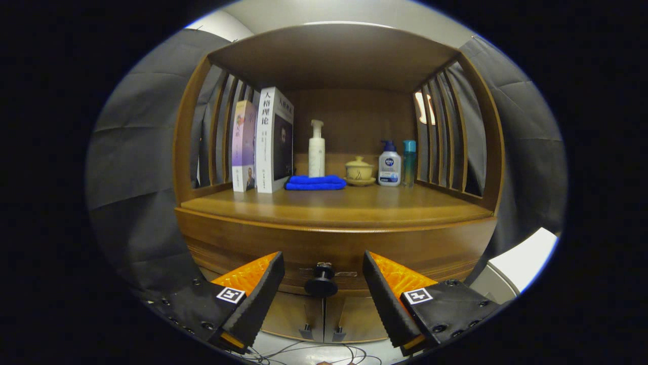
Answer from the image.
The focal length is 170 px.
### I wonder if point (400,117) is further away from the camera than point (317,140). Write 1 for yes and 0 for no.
1

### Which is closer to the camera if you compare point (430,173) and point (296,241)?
point (296,241)

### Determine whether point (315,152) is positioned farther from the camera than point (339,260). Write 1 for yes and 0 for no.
1

